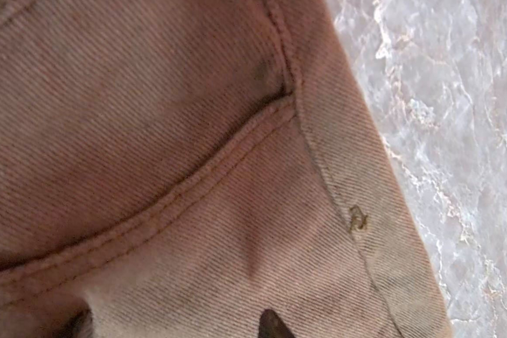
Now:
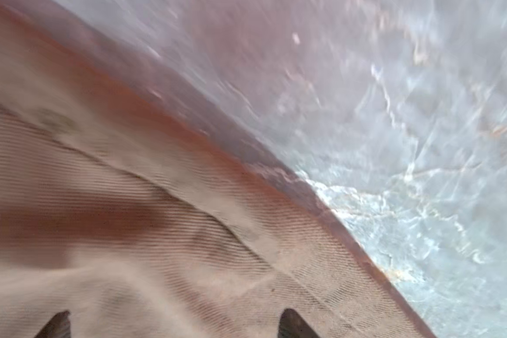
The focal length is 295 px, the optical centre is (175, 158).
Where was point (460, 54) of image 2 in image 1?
[484, 238]
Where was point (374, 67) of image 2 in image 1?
[438, 241]
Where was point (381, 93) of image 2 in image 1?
[438, 260]
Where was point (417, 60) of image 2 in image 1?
[462, 239]
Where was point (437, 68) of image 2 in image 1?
[470, 246]
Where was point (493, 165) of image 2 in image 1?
[485, 318]
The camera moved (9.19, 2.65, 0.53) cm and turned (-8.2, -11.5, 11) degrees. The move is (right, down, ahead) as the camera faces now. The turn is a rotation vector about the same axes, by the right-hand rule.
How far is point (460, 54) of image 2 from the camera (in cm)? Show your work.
In image 1: (484, 238)
Lens distortion: small, but non-square pixels can throw off triangulation
Depth ≈ 13.2 cm
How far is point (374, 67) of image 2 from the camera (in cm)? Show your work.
In image 1: (438, 241)
Lens distortion: small, but non-square pixels can throw off triangulation
Depth ≈ 12.5 cm
